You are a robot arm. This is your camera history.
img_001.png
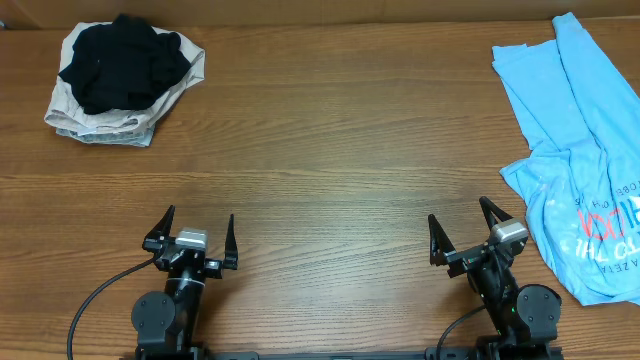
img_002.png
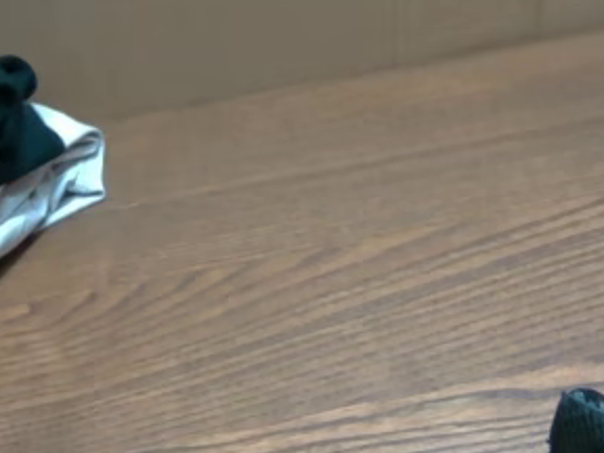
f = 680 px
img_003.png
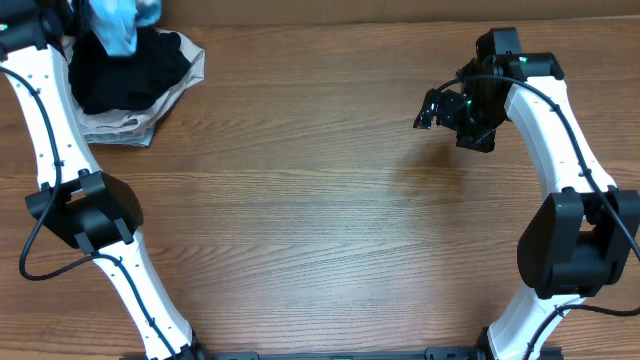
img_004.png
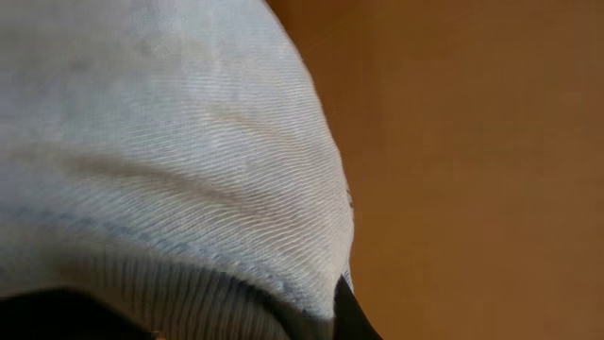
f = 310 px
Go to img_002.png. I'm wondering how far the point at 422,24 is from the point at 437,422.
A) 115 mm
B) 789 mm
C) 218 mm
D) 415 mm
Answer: D
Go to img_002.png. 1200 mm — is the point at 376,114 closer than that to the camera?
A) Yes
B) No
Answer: A
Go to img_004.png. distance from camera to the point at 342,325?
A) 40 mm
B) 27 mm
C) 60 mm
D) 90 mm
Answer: C
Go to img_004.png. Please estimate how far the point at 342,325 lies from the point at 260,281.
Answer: 18 mm
